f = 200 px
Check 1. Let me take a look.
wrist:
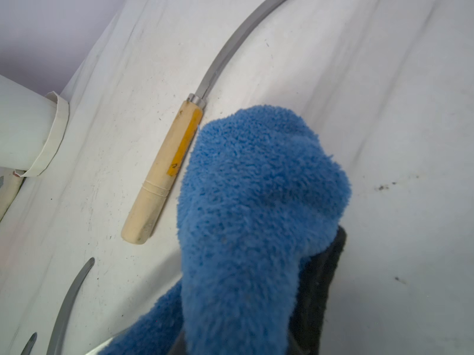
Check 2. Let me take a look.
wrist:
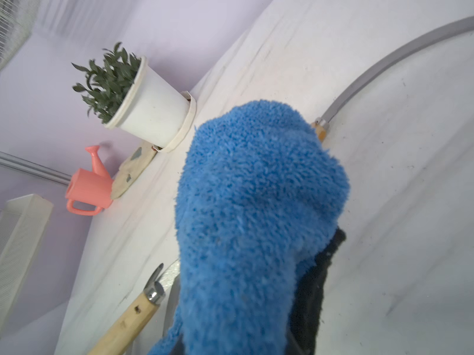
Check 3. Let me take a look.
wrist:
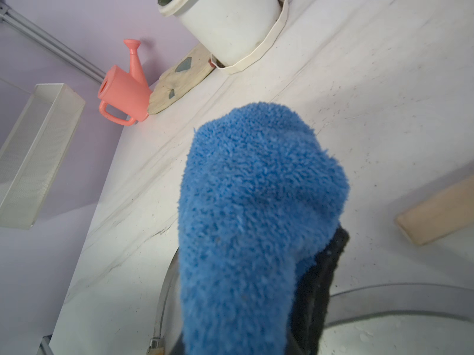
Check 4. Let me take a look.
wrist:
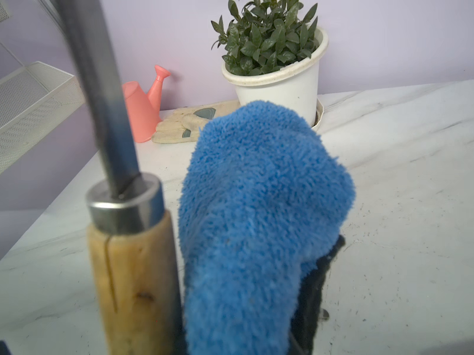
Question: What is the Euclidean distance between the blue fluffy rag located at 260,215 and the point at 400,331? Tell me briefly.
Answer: Around 236 millimetres.

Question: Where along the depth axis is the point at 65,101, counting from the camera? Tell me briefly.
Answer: Approximately 421 millimetres.

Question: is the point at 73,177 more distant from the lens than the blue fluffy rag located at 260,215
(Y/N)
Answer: Y

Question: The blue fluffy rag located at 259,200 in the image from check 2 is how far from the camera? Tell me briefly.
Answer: About 60 millimetres.

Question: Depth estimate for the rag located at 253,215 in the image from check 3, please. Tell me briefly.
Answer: Its depth is about 59 millimetres.

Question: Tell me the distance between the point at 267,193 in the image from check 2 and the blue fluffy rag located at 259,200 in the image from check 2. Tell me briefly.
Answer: It comes to 3 millimetres.

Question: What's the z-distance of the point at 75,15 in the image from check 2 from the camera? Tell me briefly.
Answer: 416 millimetres or so.

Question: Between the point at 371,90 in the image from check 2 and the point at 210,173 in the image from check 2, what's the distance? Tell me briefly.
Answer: About 232 millimetres.

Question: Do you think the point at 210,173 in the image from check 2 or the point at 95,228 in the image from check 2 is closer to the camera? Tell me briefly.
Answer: Going with the point at 210,173 in the image from check 2.

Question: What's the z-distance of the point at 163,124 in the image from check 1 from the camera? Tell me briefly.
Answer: I'd estimate 221 millimetres.

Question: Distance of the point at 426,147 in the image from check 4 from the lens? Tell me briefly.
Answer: Roughly 301 millimetres from the viewpoint.

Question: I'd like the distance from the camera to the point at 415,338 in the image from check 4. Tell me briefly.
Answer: Looks like 189 millimetres.

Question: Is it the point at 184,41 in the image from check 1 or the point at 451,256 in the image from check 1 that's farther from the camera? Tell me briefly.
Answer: That's the point at 184,41 in the image from check 1.

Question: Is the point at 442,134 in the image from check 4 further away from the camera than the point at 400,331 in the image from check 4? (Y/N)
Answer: Y

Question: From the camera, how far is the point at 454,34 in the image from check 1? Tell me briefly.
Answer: Estimated at 112 millimetres.

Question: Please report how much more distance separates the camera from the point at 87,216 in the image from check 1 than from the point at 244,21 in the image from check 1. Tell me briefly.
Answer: About 53 millimetres.

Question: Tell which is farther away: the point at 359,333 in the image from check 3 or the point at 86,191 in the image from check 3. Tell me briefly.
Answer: The point at 86,191 in the image from check 3.

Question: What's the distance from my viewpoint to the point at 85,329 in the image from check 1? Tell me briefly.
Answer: Its depth is about 200 millimetres.

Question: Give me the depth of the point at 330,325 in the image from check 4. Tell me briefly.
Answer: 210 millimetres from the camera.

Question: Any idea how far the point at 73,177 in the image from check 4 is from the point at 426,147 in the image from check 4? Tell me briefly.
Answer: It's about 802 millimetres.

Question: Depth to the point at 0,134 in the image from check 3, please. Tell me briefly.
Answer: Its depth is about 480 millimetres.

